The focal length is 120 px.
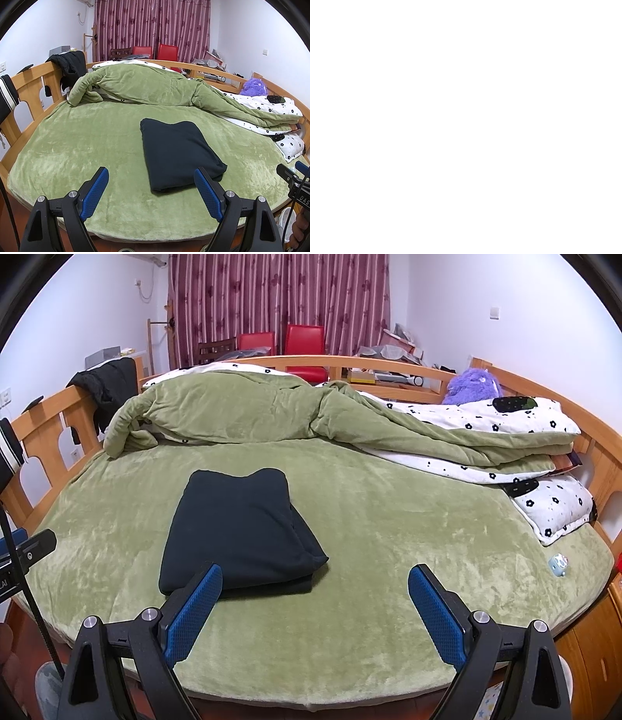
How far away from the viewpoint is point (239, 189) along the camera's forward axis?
1.093 feet

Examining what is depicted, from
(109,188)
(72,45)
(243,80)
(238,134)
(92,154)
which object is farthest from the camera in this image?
(72,45)

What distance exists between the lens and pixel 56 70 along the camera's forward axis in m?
0.655

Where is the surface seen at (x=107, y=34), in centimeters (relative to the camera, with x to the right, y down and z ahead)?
(-93.2, -186.4, 185.0)

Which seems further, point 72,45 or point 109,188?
point 72,45

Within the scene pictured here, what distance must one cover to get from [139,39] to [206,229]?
2662 millimetres

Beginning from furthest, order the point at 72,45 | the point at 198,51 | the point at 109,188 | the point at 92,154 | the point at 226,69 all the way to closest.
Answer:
the point at 198,51 → the point at 226,69 → the point at 72,45 → the point at 92,154 → the point at 109,188

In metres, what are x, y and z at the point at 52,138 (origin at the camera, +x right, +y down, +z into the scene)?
(-0.535, 0.052, 0.484)

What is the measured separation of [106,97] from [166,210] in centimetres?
83.7

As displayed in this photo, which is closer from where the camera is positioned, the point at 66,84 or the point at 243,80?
the point at 66,84

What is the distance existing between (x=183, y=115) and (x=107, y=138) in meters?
0.454

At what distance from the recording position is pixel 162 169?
1.137 ft

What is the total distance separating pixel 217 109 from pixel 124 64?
2.446 ft

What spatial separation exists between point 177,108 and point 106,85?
0.498 meters

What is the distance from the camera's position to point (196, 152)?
412 millimetres

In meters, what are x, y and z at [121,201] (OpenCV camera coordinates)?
(-0.096, 0.216, 0.298)

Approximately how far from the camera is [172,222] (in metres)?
0.259

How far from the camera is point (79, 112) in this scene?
704 mm

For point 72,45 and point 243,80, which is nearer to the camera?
point 243,80

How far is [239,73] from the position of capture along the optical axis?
149.0 cm

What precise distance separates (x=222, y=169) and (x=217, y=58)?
87.93 inches

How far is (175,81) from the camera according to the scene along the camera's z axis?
904 mm

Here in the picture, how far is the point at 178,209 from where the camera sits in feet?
0.955
